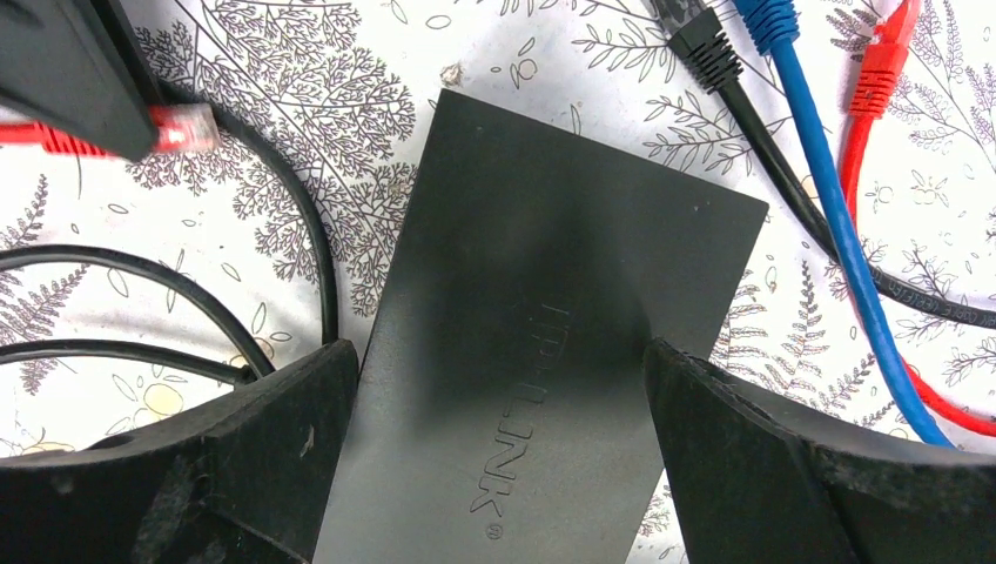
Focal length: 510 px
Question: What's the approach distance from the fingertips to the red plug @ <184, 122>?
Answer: Still 1.9 in.

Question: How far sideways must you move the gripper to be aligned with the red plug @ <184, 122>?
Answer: 3.6 in left to line up with the red plug @ <184, 122>.

